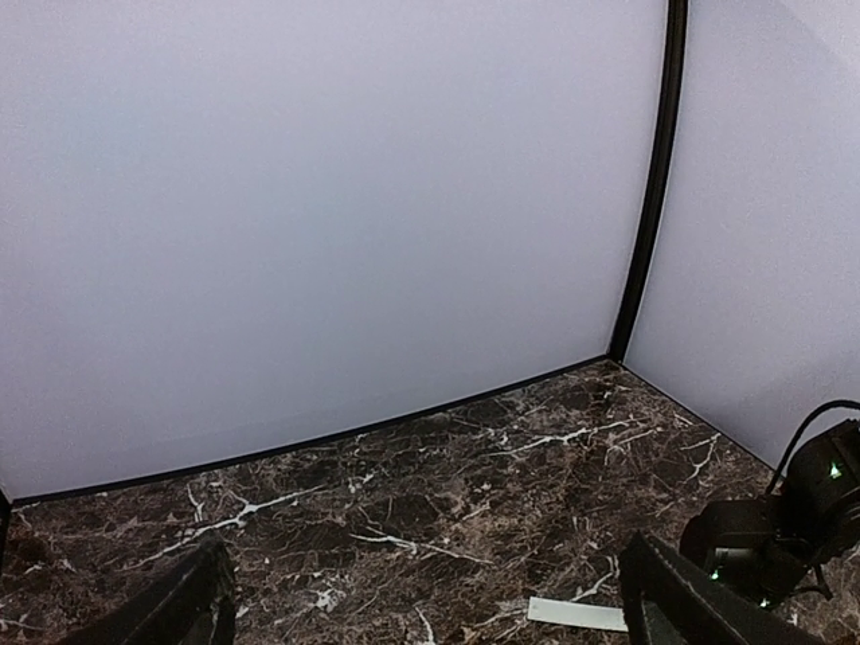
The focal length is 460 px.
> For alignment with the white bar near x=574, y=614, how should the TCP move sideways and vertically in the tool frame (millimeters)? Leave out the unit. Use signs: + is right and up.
163, -363
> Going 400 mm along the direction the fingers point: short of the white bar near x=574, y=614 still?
no
